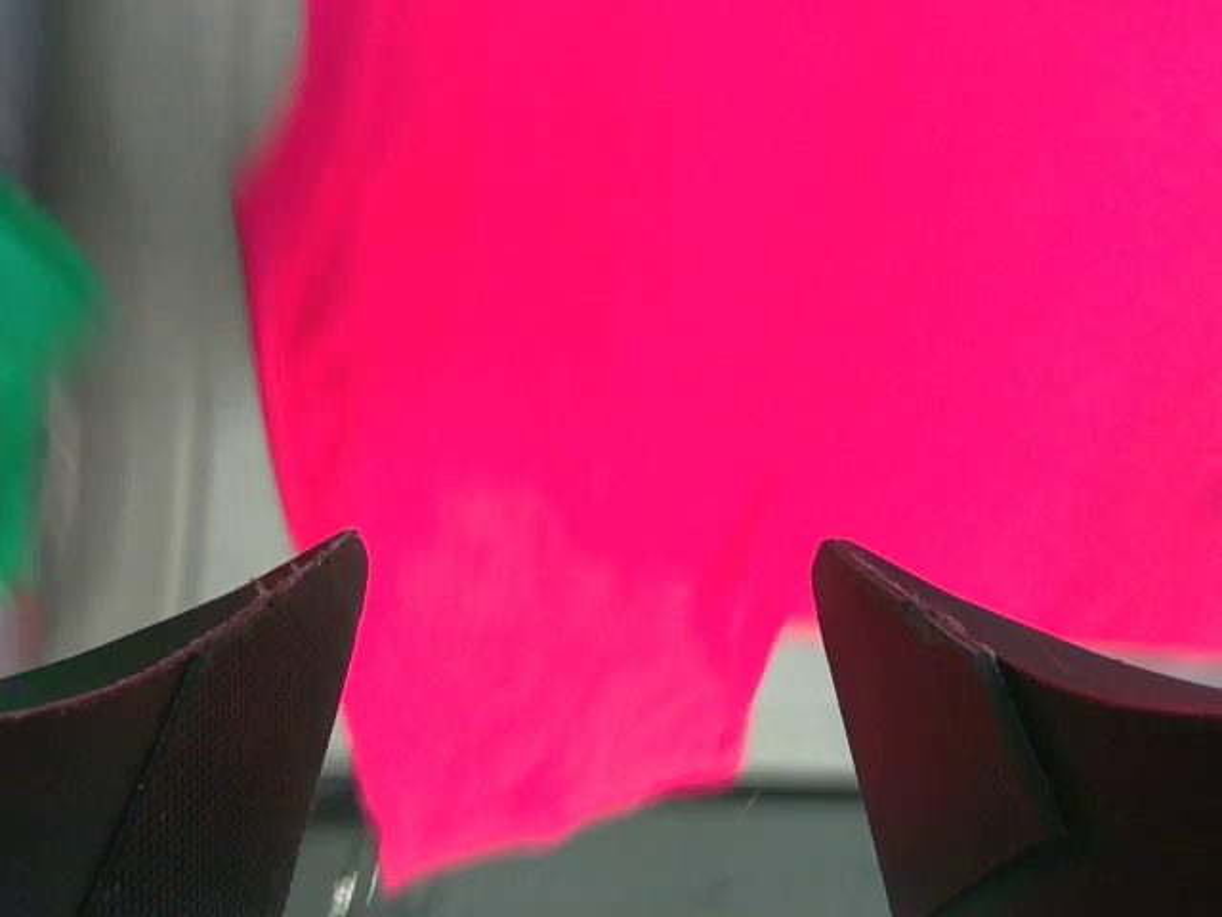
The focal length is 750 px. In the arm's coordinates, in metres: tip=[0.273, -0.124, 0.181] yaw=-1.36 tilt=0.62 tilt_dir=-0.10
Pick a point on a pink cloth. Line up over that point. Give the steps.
Pink cloth: pixel (646, 297)
Spot straight below the gripper: (512, 394)
Offset right in the image ≈ 0.053 m
Offset up in the image ≈ 0.038 m
Image right, in the arm's axes = (cos(yaw), sin(yaw)) = (cos(-1.36), sin(-1.36)) = (0.209, -0.978)
Image up, in the arm's axes = (-sin(yaw), cos(yaw)) = (0.978, 0.209)
Move = offset right × image right + offset up × image up = 0.053 × (0.209, -0.978) + 0.038 × (0.978, 0.209) = (0.048, -0.044) m
Target = tip + move = (0.273, -0.124) + (0.048, -0.044) = (0.321, -0.168) m
Length of the move = √(0.048² + (-0.044)²) = 0.065 m
Lined up to begin with (within 0.02 m)? 0.065 ≥ 0.02, so no
